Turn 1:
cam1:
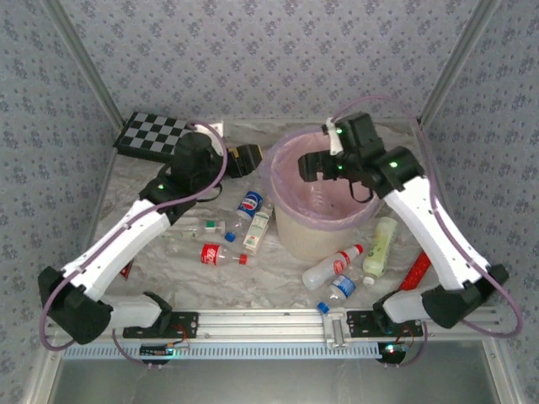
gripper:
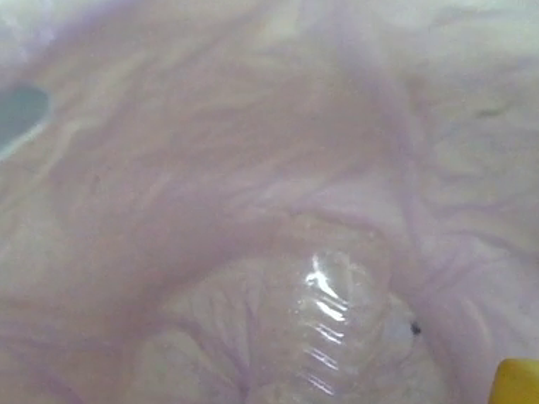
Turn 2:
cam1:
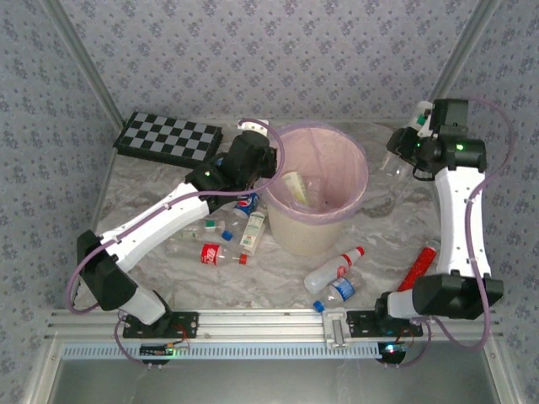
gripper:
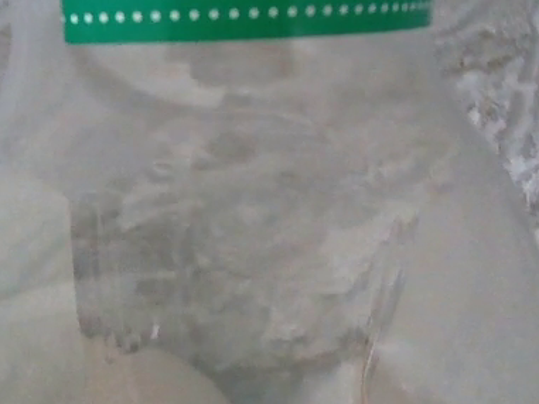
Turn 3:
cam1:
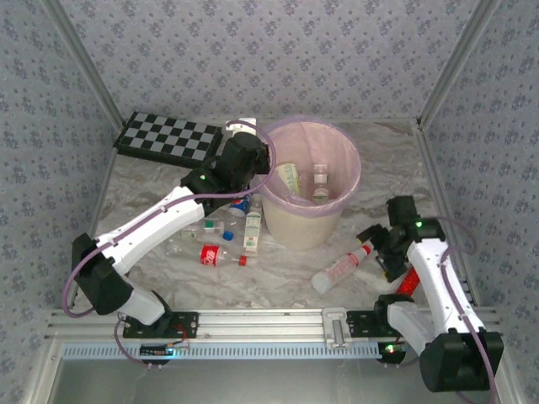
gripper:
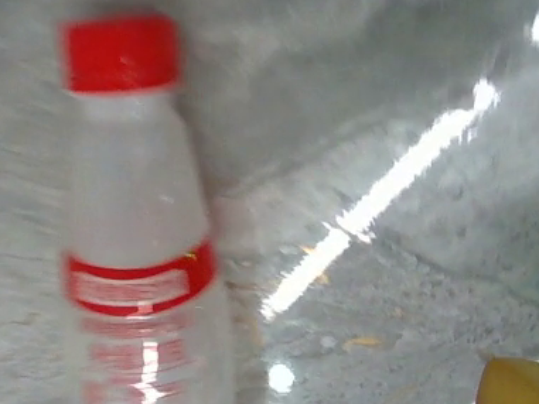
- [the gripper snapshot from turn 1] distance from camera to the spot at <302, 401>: 0.29 metres.
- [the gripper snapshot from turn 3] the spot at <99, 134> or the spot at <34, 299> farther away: The spot at <34, 299>.
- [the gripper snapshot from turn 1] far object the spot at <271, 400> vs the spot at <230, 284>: The spot at <230, 284>.
